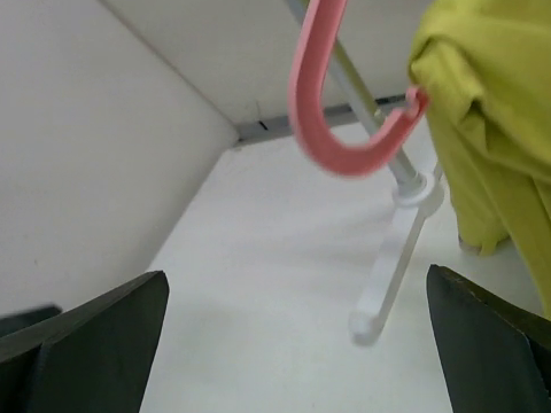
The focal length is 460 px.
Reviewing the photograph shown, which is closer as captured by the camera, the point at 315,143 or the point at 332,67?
the point at 315,143

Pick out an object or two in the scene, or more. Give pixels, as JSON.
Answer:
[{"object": "pink hanger", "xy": [308, 91]}]

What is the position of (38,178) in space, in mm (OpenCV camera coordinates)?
(-413, -48, 825)

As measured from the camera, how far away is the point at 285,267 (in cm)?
62.8

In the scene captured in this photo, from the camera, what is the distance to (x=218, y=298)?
2.240 feet

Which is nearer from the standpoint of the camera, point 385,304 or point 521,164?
point 521,164

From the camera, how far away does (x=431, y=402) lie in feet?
1.244

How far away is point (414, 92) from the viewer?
229 mm

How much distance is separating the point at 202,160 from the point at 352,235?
1.754ft

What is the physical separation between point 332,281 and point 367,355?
0.118m

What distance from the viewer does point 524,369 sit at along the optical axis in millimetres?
78

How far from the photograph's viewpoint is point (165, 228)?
3.211ft

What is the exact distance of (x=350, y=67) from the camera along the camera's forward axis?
1.392 feet

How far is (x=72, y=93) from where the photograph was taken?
0.858 meters

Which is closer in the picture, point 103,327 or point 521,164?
point 103,327

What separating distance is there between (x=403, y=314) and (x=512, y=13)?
314 mm

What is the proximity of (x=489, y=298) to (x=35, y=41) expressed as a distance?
90.2 cm

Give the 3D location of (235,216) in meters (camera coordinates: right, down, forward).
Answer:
(-0.068, 0.018, 0.808)
